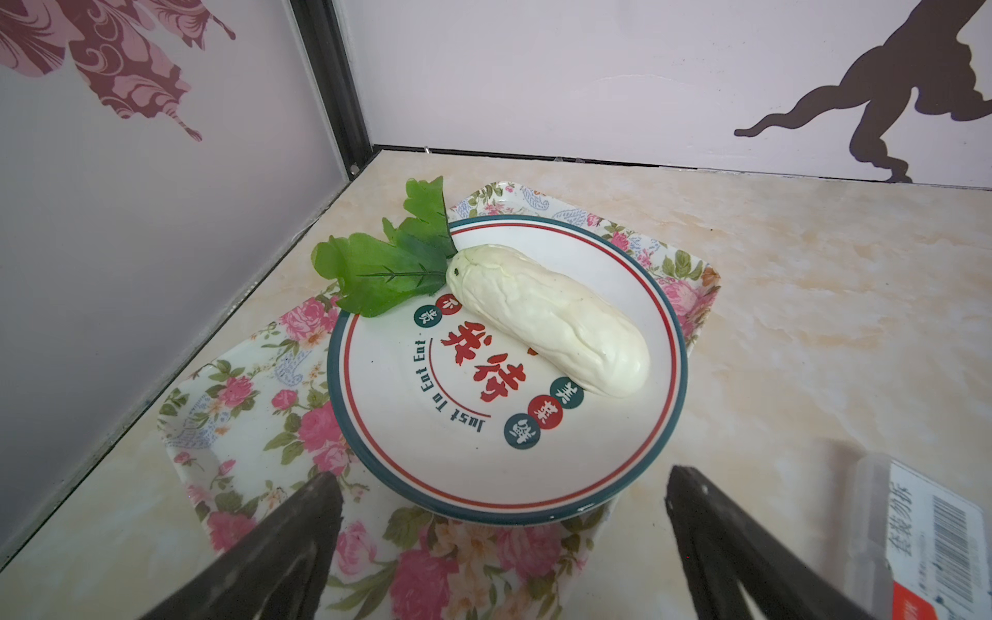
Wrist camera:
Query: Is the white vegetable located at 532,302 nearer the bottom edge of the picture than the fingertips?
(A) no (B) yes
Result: (A) no
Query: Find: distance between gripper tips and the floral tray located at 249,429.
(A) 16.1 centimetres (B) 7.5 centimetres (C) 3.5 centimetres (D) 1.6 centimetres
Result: (A) 16.1 centimetres
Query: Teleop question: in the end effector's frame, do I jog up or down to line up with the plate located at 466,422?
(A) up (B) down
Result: (B) down
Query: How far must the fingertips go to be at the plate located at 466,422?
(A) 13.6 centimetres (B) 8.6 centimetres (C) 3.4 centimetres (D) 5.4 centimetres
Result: (B) 8.6 centimetres
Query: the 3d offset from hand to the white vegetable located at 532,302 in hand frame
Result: Right 1.7 centimetres, up 0.6 centimetres and forward 9.4 centimetres
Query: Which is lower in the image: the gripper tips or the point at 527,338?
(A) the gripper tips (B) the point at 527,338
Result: (A) the gripper tips
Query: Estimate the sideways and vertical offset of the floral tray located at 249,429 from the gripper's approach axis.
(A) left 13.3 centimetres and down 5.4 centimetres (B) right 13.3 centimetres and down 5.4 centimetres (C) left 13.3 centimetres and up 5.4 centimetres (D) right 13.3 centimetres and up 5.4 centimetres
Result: (A) left 13.3 centimetres and down 5.4 centimetres
